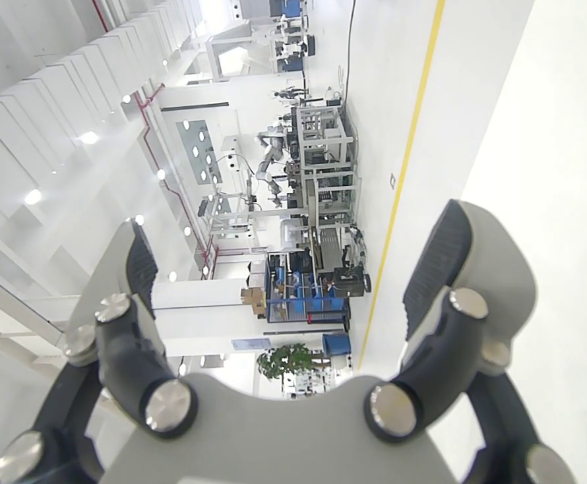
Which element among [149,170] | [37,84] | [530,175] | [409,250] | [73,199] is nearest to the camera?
[530,175]

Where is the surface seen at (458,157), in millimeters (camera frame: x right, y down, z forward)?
(939, -495, 1647)

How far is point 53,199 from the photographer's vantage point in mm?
4121

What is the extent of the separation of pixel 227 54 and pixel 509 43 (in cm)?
669.3

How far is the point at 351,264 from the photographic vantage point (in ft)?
16.100

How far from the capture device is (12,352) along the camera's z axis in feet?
14.671

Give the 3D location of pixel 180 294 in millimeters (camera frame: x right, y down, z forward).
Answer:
(-2603, 1139, 6865)

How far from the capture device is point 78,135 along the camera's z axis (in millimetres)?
3830

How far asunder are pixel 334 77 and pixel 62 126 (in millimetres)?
4244

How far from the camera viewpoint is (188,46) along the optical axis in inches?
248.92

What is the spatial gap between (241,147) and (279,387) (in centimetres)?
589.8

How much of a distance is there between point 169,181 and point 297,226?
3.708 metres

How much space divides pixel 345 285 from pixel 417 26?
344.6 cm

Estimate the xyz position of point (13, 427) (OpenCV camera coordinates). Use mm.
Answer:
(-4194, 2714, 4700)

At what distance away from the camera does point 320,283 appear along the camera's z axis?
507.6cm

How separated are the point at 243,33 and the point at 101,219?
4.939m

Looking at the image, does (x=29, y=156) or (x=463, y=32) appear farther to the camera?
(x=29, y=156)

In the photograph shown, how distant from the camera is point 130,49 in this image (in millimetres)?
4387

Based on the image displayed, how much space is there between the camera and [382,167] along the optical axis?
3060 mm

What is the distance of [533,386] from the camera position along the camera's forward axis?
13.97 inches

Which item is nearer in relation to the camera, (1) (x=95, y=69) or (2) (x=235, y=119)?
(1) (x=95, y=69)

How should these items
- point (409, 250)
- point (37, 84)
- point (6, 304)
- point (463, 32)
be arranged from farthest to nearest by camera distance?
point (6, 304) > point (37, 84) > point (409, 250) > point (463, 32)

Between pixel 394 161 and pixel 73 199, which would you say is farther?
pixel 73 199
